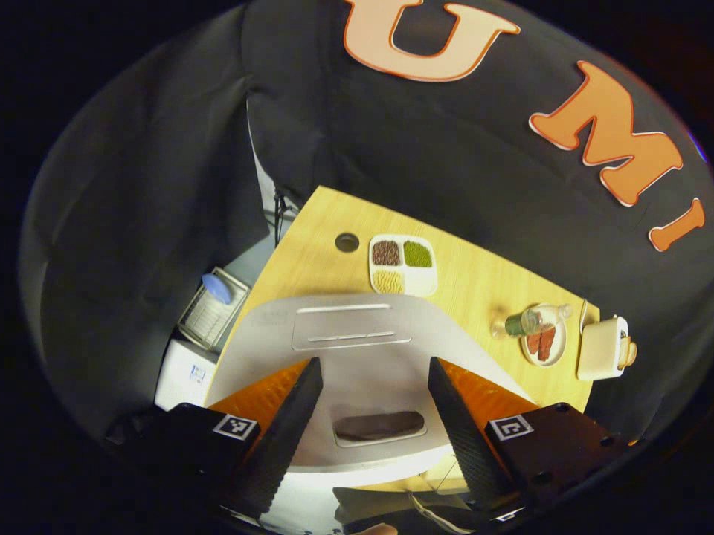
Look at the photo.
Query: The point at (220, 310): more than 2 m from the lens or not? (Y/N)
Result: N
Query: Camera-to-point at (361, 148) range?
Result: 0.527 m
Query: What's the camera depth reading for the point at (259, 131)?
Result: 0.626 m
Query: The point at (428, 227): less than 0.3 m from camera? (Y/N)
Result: N
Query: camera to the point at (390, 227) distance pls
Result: 0.597 m
